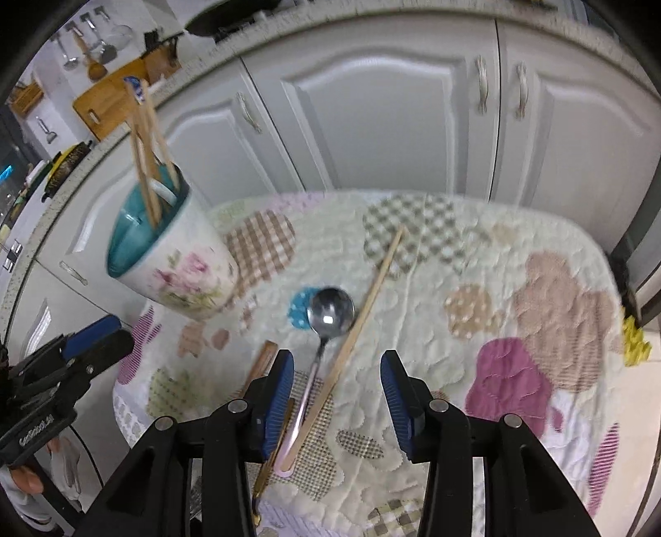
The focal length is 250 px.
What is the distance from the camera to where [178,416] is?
203 millimetres

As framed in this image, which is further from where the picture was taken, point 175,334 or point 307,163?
point 307,163

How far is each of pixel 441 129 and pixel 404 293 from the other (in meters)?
0.360

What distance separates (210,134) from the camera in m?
0.481

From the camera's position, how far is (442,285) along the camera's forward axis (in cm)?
19.9

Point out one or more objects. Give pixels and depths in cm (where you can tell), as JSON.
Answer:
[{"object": "gold-tipped utensil", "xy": [268, 466]}, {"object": "wooden cutting board", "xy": [107, 102]}, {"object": "single chopstick", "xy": [360, 326], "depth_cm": 20.1}, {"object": "floral utensil cup", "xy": [183, 268], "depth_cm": 19.5}, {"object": "steel spoon", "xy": [328, 319], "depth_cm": 19.6}]

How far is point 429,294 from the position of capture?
0.199 meters

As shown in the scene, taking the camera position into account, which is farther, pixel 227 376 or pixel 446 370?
pixel 227 376

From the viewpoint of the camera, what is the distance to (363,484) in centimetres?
14.0

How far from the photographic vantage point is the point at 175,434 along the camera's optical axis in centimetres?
6.1

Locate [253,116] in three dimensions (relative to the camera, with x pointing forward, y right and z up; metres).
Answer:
(0.422, -0.167, 0.372)

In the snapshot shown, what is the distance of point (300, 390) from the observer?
19.0 centimetres

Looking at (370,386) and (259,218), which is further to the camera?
(259,218)

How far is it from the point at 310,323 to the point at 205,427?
0.143 metres

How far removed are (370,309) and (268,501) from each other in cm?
18.2

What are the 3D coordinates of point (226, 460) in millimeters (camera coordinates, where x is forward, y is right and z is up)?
(54, -29, -45)

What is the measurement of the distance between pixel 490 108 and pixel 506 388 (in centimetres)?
42.7

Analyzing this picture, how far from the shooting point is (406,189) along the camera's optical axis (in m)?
0.518
